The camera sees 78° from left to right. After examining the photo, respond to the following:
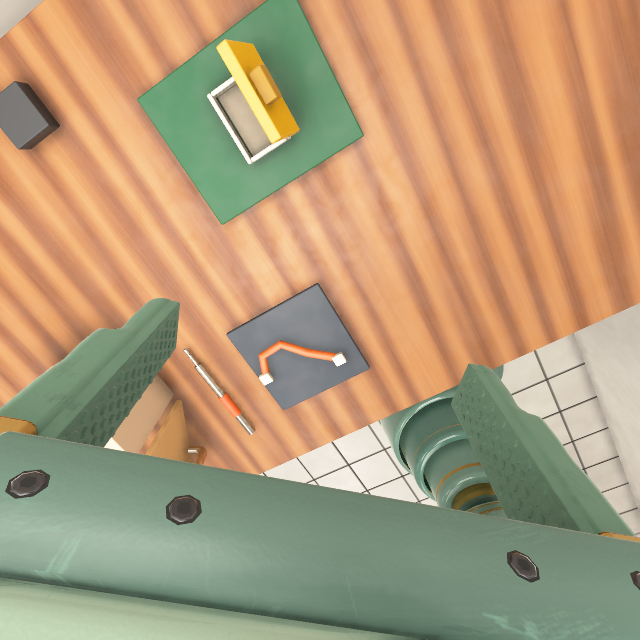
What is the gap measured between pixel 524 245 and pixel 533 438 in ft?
1.491

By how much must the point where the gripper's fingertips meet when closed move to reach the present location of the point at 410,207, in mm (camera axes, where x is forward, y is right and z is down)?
(332, 110, -152)

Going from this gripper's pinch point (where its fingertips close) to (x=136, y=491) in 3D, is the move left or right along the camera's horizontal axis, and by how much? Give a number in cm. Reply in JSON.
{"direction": "left", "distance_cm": 2.7}

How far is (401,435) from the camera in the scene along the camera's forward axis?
1.037 metres

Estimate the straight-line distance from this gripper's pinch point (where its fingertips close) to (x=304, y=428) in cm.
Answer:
49.8

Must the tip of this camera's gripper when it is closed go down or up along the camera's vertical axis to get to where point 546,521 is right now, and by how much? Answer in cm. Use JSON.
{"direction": "down", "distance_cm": 3.6}

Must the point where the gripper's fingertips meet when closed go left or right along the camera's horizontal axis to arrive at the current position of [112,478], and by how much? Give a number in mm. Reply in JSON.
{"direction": "left", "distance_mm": 31}

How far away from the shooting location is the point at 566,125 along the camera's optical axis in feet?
1.460

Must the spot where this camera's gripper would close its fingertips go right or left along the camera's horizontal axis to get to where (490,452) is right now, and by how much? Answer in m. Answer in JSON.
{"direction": "right", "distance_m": 0.053}

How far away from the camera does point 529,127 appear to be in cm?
44.6

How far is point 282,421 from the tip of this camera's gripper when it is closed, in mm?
492

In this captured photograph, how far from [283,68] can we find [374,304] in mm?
296

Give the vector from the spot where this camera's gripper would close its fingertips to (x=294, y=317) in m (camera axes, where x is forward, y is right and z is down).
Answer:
(0.385, -0.036, -0.017)

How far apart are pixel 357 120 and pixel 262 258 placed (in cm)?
19.9

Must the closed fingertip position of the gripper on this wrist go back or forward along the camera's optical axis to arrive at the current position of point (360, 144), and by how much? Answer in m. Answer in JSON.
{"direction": "forward", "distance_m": 0.304}

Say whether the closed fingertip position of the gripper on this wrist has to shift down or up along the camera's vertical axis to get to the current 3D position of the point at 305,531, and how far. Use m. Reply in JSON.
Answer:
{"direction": "down", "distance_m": 0.016}

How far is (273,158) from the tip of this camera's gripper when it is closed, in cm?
36.8

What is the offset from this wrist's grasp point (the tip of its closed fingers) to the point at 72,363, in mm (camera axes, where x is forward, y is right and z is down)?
(-55, -62, -3)

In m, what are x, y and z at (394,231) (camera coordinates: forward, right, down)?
(0.496, 0.094, -0.112)

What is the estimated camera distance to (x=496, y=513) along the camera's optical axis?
0.654 m
